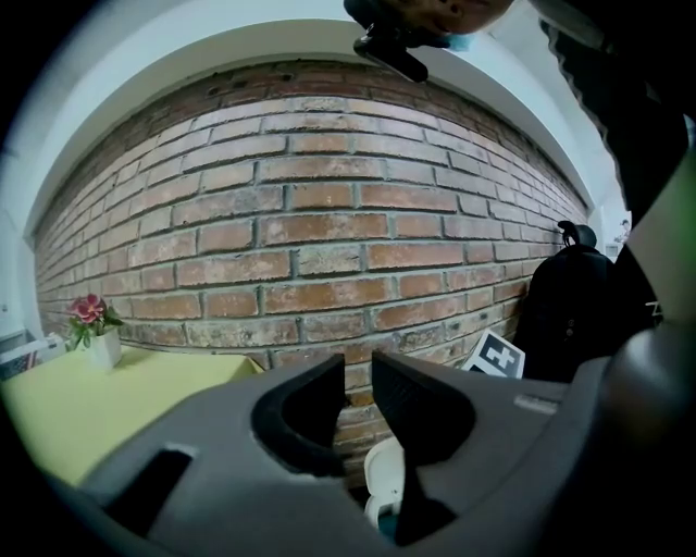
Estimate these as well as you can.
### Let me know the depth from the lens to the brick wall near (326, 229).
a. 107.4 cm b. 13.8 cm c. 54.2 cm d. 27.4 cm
d

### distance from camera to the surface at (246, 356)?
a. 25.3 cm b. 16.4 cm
a

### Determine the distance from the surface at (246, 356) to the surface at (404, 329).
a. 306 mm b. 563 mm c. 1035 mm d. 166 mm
a

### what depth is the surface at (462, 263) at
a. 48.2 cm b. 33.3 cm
b

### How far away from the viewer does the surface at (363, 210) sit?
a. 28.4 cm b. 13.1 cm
a

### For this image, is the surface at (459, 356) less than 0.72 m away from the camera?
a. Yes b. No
a

